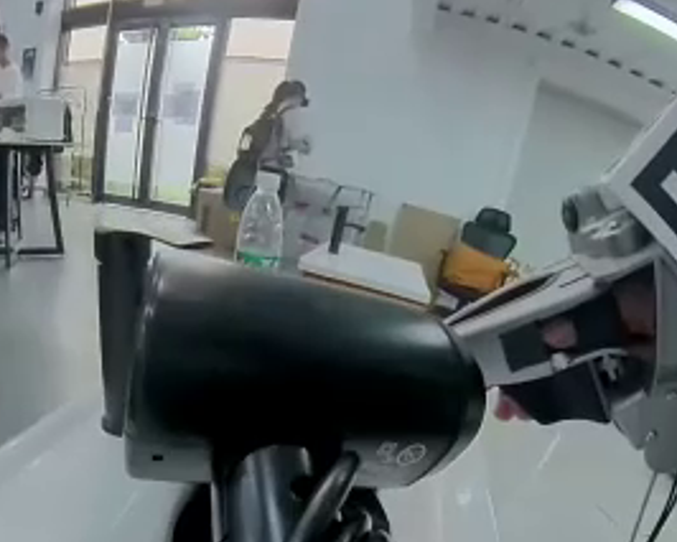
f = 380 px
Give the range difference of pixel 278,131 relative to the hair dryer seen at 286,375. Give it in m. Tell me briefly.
Approximately 2.87 m.
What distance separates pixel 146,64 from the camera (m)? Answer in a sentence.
It's about 3.97 m away.
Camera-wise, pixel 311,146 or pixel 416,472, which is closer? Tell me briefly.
Going with pixel 416,472.
